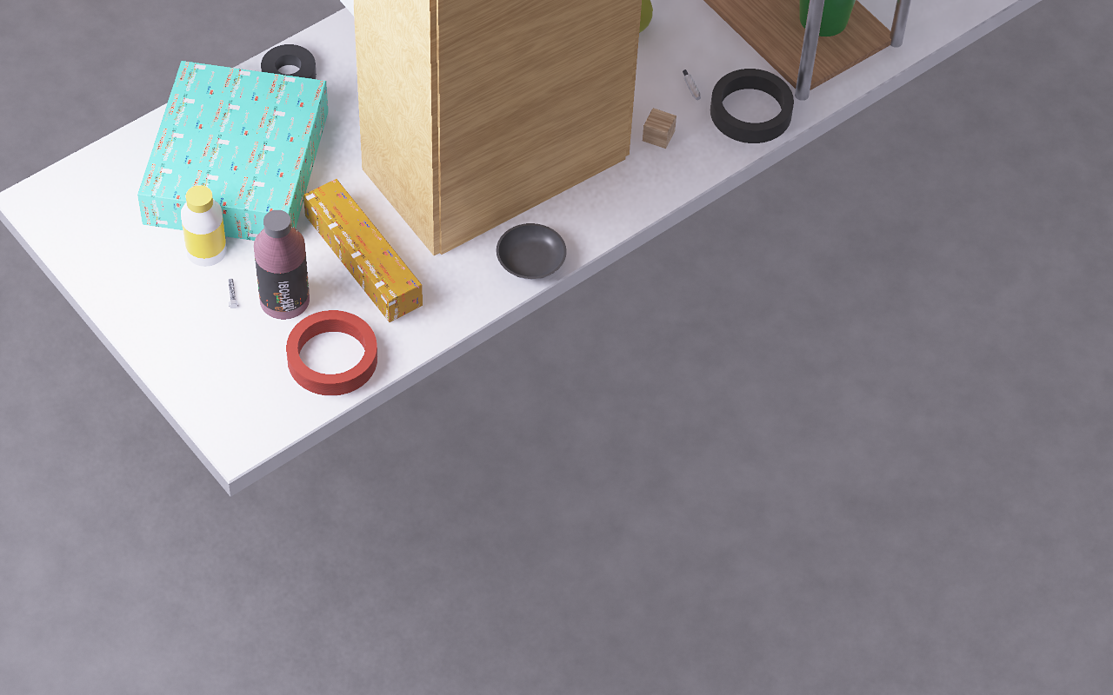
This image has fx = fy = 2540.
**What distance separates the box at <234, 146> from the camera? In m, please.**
approximately 2.98 m

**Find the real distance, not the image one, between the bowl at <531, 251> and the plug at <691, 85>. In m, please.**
approximately 0.32 m

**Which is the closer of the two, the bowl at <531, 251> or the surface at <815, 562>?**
the bowl at <531, 251>

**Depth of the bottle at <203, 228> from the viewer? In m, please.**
approximately 2.89 m

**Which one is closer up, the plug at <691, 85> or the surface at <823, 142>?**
the plug at <691, 85>

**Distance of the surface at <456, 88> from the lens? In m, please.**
approximately 2.74 m

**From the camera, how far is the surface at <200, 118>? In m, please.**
approximately 3.00 m

